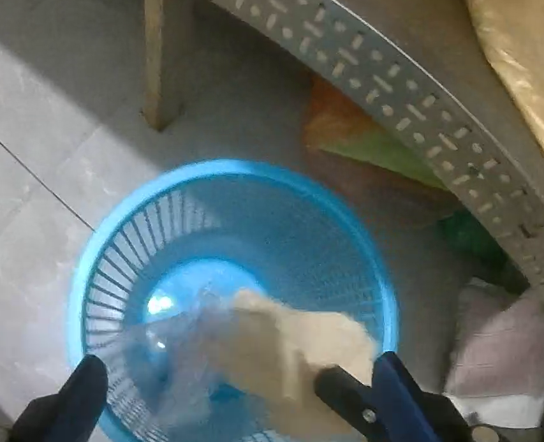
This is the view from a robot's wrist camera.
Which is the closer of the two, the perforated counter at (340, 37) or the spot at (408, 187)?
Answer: The closer one is the perforated counter at (340, 37).
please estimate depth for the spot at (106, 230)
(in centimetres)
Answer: Depth: 26.3 centimetres.
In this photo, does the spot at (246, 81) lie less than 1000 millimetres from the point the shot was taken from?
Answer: Yep
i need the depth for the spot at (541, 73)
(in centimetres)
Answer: Looks like 17.2 centimetres.
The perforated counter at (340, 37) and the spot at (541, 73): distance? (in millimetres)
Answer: 118 millimetres
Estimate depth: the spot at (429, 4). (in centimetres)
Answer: I'd estimate 20.2 centimetres.
